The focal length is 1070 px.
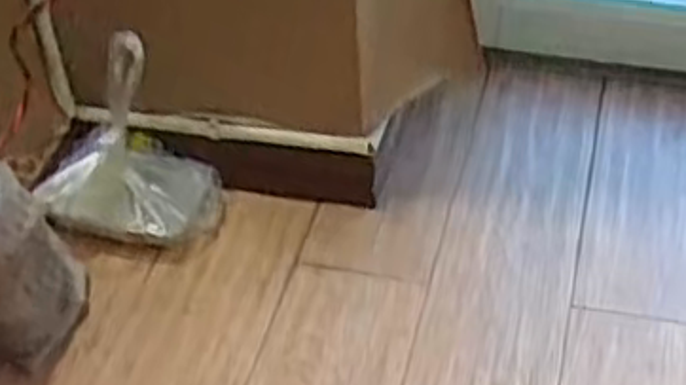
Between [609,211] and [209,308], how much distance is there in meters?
0.441

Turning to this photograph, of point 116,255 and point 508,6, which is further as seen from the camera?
point 508,6

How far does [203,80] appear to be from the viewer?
1202mm

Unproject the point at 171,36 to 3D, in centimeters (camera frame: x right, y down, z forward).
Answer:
(-17.9, -16.3, 114.2)

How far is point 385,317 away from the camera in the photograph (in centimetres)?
107.8

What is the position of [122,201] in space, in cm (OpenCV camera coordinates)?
(-22.3, 1.0, 109.9)

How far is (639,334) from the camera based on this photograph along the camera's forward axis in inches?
41.20

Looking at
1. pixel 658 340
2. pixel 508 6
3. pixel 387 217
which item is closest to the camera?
pixel 658 340

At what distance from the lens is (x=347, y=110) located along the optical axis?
4.064 feet

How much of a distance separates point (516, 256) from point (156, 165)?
38.6cm

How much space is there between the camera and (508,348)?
3.401 feet

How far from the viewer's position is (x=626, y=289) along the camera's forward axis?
108.8cm

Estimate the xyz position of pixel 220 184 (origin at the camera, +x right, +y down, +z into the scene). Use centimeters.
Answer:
(-13.2, -0.8, 117.1)

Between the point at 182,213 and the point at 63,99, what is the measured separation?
6.92 inches

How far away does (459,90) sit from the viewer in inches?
49.69

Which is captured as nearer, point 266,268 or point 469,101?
point 266,268

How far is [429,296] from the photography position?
43.13 inches

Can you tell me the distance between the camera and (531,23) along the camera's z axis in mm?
1335

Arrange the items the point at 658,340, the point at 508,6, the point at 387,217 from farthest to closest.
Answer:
the point at 508,6
the point at 387,217
the point at 658,340

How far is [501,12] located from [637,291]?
41.4 centimetres

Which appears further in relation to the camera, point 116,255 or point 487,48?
point 487,48

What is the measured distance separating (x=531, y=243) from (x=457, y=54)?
286 mm

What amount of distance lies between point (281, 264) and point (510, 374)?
26.7cm
